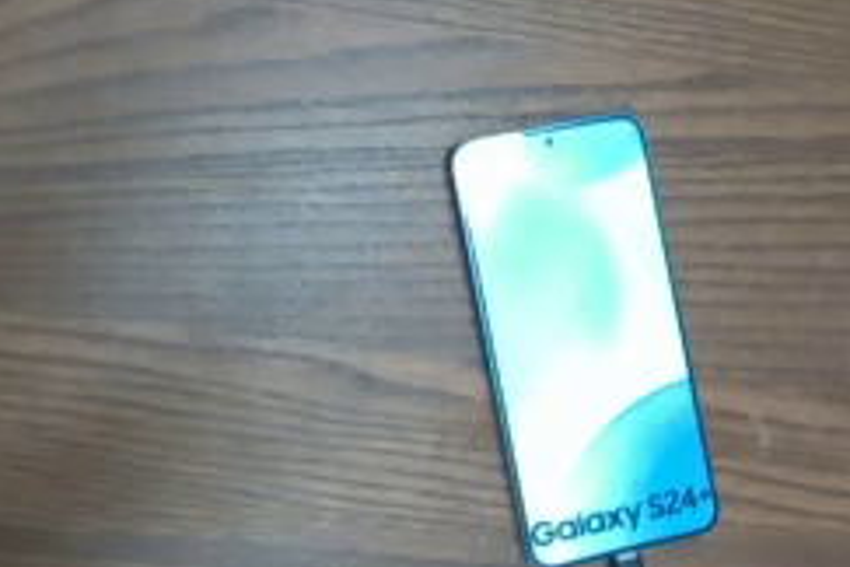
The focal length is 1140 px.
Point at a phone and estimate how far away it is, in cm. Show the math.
Pixel: (599, 407)
Edge pixels: (544, 129), (626, 551)
Apparent span = √((626 − 544)² + (551 − 129)²) = 430 px
Actual span ≈ 15.7 cm
Depth = focal length × actual span ÷ apparent span = 1140 × 15.7 ÷ 430 = 41.6 cm
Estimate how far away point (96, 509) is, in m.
0.393
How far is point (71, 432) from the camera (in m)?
0.393
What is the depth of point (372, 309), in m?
0.412
